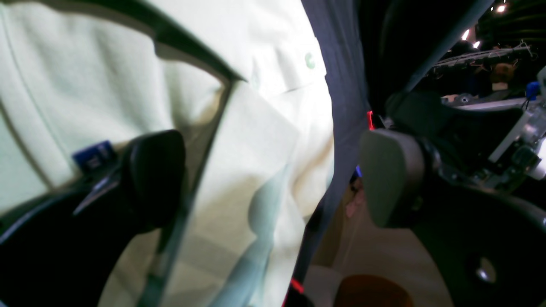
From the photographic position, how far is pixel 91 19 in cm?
8.2

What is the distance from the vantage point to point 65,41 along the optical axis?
0.254 ft

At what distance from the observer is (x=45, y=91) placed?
0.244 feet

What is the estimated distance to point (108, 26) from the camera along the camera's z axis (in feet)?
0.281

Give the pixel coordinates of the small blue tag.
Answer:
(94,154)

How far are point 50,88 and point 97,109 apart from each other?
0.014 meters

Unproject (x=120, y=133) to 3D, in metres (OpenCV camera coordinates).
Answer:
(-0.062, -0.009, 0.090)

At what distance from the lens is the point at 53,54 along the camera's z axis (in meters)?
0.075

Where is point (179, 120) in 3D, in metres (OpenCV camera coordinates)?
(-0.047, -0.017, 0.111)

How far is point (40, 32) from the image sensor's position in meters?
0.073

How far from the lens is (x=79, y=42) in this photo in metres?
0.080

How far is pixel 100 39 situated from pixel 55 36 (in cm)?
1.3

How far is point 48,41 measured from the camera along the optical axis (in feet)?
0.243
